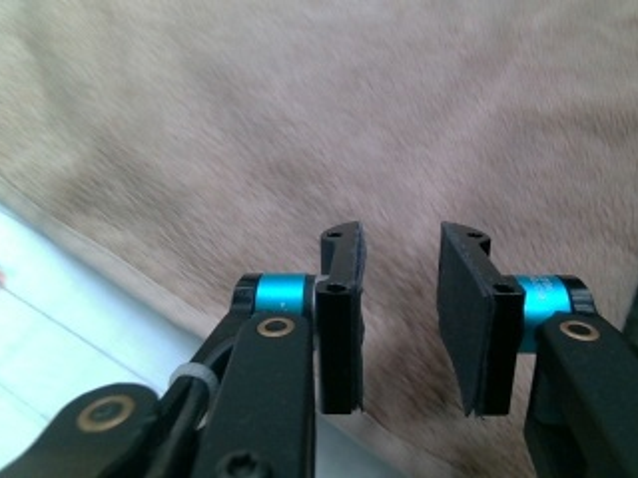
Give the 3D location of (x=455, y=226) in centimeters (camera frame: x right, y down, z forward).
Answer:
(3.4, -0.3, 10.6)

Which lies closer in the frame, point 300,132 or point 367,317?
point 367,317

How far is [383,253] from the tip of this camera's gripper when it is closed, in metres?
0.032

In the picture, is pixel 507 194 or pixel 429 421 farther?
pixel 507 194

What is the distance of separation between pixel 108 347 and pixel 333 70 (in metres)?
0.147

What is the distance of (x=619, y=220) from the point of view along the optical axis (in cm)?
14.0

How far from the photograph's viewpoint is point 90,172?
17.2 cm

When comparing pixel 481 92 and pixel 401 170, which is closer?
pixel 401 170

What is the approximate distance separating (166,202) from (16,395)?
0.072 metres

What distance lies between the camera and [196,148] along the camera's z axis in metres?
0.177

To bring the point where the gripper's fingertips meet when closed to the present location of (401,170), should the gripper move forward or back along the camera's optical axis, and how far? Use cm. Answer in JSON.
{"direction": "forward", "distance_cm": 5.2}

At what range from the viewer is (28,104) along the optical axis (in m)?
0.197

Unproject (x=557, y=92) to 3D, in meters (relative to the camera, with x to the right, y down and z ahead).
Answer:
(0.104, -0.064, 0.179)

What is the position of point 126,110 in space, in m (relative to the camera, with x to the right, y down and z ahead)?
(-0.081, -0.055, 0.192)

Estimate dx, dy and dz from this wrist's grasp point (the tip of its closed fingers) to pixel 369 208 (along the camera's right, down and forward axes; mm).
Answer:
(-2, -19, 43)

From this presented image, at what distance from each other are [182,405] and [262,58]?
182 mm

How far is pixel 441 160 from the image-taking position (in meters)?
0.166

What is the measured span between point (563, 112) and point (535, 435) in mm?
148

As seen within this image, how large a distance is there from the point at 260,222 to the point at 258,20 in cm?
13.0

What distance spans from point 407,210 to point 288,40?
11.8 cm

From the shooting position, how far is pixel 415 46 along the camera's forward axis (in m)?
0.209

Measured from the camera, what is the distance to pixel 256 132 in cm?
18.0

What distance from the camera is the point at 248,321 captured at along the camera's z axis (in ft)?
0.242

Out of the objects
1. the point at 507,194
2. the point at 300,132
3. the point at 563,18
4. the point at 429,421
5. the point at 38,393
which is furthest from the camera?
the point at 563,18

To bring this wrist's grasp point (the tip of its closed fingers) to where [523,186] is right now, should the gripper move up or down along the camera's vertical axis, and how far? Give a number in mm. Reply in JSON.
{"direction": "up", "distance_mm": 27}

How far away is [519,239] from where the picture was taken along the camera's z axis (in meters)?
0.138

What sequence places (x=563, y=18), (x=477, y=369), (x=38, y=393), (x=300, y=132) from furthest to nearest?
1. (x=563, y=18)
2. (x=300, y=132)
3. (x=38, y=393)
4. (x=477, y=369)
